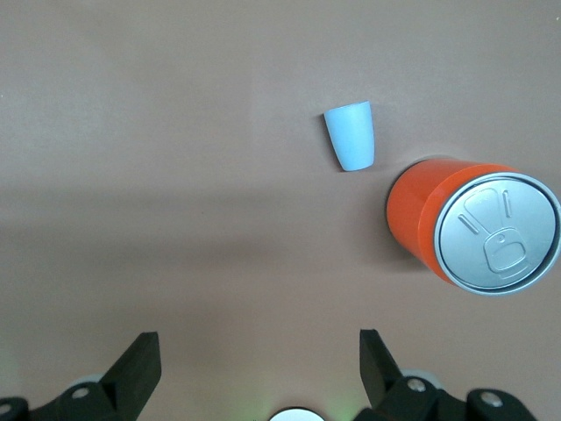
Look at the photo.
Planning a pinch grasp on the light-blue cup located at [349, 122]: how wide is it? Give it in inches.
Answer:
about 2.7 in
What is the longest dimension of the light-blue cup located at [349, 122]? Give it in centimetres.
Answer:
about 10.9 cm
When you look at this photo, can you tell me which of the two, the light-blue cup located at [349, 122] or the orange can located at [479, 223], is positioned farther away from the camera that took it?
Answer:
the light-blue cup
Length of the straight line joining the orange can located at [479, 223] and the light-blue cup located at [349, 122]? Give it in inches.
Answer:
about 9.6 in
